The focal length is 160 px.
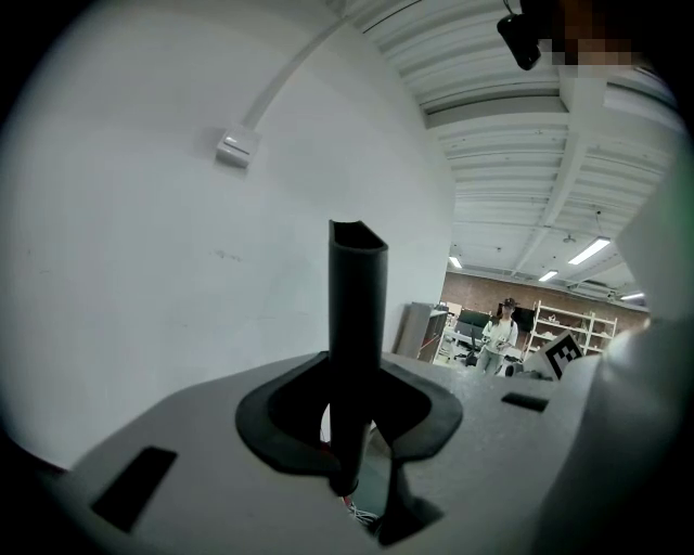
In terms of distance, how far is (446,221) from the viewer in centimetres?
156.6

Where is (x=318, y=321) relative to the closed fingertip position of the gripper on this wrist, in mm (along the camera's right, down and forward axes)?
(-112, 113, 470)

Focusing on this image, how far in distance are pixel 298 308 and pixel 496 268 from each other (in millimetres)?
6957

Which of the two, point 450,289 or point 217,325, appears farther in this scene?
point 450,289

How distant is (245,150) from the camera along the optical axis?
0.292m

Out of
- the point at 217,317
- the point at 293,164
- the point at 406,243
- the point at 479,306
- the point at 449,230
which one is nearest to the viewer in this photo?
the point at 217,317

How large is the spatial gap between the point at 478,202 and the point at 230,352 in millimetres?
3195

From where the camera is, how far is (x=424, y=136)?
1.019 metres

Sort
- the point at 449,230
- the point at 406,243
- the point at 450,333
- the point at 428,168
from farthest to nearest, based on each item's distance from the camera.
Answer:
the point at 450,333
the point at 449,230
the point at 428,168
the point at 406,243

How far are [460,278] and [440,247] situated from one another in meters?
5.448

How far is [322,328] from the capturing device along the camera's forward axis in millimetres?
599

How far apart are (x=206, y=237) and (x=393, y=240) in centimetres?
79.1

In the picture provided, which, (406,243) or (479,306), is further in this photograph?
(479,306)

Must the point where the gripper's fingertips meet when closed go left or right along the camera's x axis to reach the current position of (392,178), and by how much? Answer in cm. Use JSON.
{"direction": "right", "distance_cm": 22.8}

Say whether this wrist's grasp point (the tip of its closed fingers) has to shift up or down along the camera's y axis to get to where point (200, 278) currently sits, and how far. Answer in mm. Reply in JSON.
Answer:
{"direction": "up", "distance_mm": 48}

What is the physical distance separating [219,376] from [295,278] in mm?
374

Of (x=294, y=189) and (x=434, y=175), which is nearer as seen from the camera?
(x=294, y=189)

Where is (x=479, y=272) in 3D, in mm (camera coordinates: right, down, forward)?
(4934, -124, 5102)

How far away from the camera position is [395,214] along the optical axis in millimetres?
825

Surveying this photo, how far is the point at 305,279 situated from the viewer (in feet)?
1.700

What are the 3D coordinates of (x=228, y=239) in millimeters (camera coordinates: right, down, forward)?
(-290, -90, 344)

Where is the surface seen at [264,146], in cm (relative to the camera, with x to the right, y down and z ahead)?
(-22.6, -35.3, 35.0)

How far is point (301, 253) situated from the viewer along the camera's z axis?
1.623ft

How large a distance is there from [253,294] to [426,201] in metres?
1.281

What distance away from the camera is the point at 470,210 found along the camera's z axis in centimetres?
233.9

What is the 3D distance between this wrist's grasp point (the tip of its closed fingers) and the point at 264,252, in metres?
0.400

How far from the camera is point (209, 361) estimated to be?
33.3cm
